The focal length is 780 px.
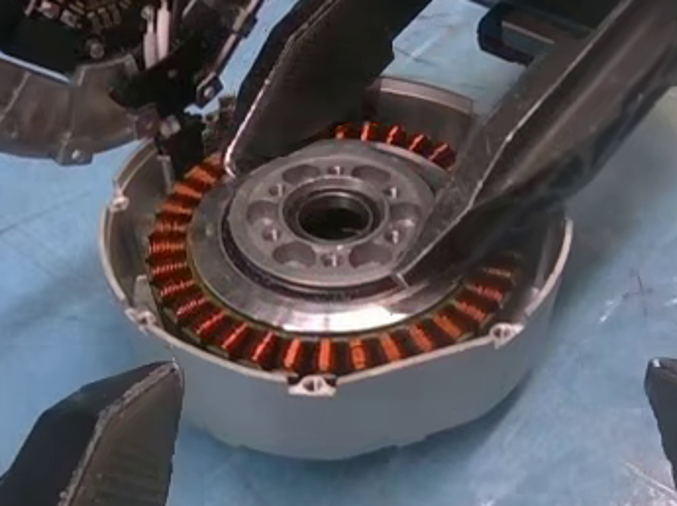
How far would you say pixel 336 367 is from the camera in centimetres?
13.8

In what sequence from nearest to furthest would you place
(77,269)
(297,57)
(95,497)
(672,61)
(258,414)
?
(95,497) < (258,414) < (672,61) < (297,57) < (77,269)

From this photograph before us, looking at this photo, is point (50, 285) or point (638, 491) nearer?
point (638, 491)

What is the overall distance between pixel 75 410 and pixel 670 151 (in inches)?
7.81

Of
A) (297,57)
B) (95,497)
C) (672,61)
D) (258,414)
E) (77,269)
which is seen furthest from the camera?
(77,269)

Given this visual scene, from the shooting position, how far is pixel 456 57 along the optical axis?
0.266 metres

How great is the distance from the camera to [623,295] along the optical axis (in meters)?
0.189

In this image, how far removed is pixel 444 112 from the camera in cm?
18.7

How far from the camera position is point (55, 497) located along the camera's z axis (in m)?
0.066

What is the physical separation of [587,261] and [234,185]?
90 millimetres

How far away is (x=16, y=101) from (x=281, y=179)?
0.055m

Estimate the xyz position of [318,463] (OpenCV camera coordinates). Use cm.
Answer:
(-0.4, 4.3, 15.5)

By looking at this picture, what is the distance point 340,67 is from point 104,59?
0.053 m

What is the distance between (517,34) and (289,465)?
107 mm

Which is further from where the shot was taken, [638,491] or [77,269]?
[77,269]

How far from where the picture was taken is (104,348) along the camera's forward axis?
7.03 inches

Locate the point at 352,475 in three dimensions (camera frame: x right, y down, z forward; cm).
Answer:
(0.3, 4.5, 15.4)

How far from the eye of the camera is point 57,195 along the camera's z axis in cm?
21.9

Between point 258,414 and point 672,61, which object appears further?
point 672,61

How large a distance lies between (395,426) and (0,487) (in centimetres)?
8.2

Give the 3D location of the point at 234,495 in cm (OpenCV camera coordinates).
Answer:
(-2.1, 4.9, 15.2)

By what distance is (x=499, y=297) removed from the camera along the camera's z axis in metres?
0.147

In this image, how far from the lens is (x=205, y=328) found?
14.6 cm
